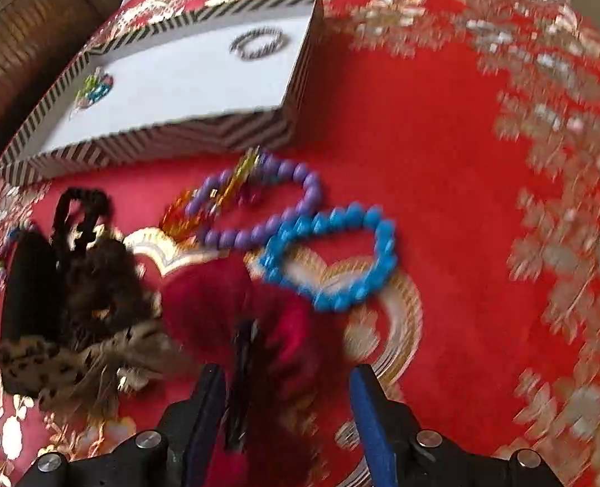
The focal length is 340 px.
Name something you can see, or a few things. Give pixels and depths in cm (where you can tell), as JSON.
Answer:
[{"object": "purple bead bracelet", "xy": [262, 203]}, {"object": "magenta bow clip", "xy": [256, 331], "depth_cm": 13.9}, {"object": "blue bead bracelet", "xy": [328, 257]}, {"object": "brown scrunchie", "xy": [100, 287], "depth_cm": 16.9}, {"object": "leopard feather clip", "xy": [55, 365], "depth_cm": 14.1}]

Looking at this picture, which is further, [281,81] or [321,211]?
[281,81]

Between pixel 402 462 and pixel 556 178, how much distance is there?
207 millimetres

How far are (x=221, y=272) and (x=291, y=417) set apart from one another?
0.237ft

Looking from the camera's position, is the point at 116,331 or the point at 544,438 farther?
the point at 116,331

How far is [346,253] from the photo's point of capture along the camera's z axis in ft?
0.57

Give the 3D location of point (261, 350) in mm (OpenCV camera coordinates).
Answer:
(-16, 45, 139)

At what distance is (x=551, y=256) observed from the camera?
153mm

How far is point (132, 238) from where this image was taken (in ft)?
0.69

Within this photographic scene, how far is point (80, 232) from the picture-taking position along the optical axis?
8.33 inches

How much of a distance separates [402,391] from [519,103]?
231 millimetres

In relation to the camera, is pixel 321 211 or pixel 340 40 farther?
pixel 340 40

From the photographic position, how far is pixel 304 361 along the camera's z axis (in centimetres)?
13.6

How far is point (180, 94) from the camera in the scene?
0.28 meters

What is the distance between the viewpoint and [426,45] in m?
0.27

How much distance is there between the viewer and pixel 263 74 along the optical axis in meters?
0.27

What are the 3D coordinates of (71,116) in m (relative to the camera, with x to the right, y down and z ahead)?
(-0.274, -0.166, 0.334)

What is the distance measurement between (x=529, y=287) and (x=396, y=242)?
0.249 ft
